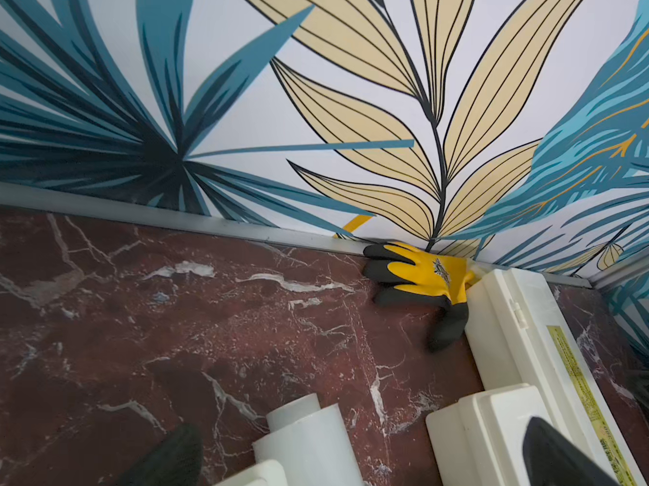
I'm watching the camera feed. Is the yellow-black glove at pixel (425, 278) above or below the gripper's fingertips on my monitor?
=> Above
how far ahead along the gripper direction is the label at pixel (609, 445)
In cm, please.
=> 15 centimetres
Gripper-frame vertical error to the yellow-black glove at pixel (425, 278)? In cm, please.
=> Down by 14 centimetres
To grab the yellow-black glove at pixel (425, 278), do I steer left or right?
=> Right
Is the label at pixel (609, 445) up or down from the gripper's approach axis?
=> Down
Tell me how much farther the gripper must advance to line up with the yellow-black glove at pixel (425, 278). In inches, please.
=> 12 inches
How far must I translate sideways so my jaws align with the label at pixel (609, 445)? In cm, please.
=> Right by 25 centimetres
